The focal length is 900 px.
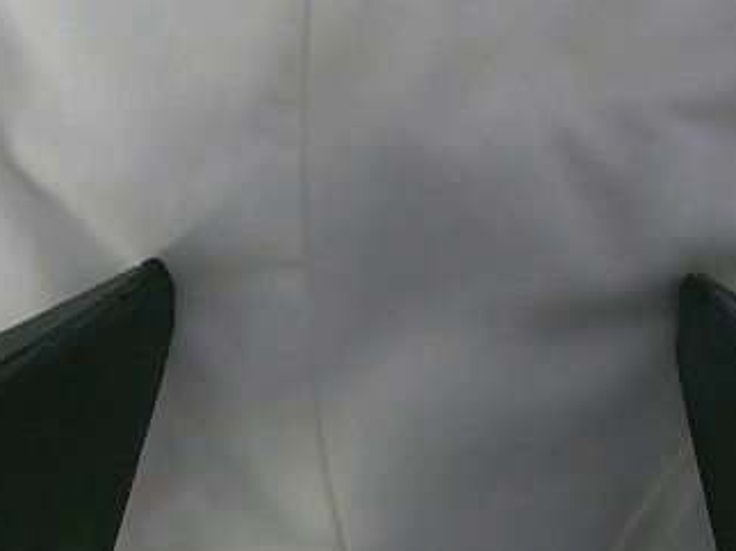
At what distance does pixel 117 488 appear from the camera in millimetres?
135

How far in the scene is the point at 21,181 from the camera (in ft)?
0.529

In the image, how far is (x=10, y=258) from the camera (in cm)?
16.4

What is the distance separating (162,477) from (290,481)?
2.3 cm

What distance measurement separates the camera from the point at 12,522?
10.6 centimetres

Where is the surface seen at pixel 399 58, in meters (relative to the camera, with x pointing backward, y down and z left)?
(-0.149, -0.037, -0.005)

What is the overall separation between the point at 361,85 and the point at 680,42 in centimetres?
5.4

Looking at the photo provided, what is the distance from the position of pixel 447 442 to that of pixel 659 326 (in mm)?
42

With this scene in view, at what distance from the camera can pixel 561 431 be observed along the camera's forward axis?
156 mm

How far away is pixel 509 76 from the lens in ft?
0.481

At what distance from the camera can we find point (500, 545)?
0.161m

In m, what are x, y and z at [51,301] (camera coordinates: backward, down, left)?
(-0.165, 0.004, 0.056)

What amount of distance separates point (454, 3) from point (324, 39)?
2.3cm

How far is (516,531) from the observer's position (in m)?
0.161

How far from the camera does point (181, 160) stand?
157mm

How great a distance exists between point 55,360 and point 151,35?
0.065 meters

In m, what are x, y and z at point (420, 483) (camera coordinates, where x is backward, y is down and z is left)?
(-0.161, 0.037, -0.010)

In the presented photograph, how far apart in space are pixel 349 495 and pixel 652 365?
5.8cm
